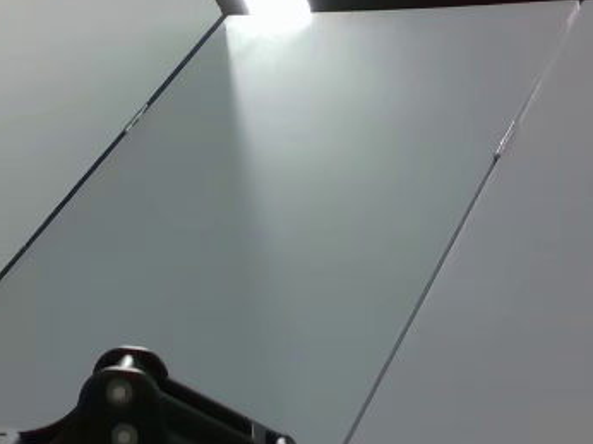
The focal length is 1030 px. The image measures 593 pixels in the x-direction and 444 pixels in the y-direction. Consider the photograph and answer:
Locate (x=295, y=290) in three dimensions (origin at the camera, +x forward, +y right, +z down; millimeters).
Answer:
(808, -1, 53)

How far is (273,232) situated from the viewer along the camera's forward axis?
873mm

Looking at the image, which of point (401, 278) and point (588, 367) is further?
point (401, 278)

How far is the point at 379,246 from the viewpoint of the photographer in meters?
0.819

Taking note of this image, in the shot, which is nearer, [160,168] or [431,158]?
[431,158]

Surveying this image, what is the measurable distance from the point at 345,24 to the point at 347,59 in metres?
0.071

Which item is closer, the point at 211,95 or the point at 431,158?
the point at 431,158

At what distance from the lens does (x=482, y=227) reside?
2.618ft

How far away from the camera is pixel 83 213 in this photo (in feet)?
3.240

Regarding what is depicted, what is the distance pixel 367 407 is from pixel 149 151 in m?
0.437

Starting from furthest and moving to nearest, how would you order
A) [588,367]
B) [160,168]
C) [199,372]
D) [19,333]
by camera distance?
1. [160,168]
2. [19,333]
3. [199,372]
4. [588,367]

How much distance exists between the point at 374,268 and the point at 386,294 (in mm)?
32

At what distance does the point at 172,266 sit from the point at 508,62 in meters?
0.354

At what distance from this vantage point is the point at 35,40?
3.234 feet

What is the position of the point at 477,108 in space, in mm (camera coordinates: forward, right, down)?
(918, 156, -98)

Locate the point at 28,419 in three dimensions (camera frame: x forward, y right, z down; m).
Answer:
(0.789, -0.207, 0.153)

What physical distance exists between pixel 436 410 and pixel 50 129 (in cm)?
50.6

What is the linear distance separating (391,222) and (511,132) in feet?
0.432

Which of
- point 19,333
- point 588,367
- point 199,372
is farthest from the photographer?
point 19,333

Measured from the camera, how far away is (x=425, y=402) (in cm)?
68.7

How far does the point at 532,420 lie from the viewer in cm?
65.1

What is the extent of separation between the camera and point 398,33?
41.62 inches

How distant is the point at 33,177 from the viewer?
98.1 cm
